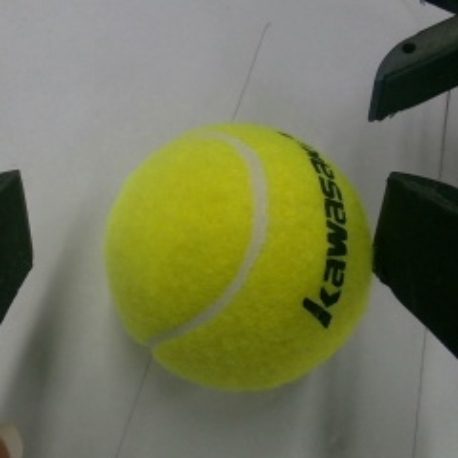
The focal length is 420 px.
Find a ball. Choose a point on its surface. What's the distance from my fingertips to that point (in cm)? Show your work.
Where the fingertips would meet: at (193, 211), depth ≈ 10.8 cm
Ball: at (237, 252), depth ≈ 7.7 cm
Ahead = object depth − fingertip depth = 7.7 − 10.8 = -3.1 cm
Right of the fingertips ≈ 0.7 cm
Down from the fingertips ≈ 0.9 cm
Straight-line distance = √(ahead² + right² + down²) = √((-3.1)² + 0.7² + 0.9²) = 3.3 cm
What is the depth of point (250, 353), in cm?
8.2
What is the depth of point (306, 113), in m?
0.18
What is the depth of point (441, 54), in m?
0.11
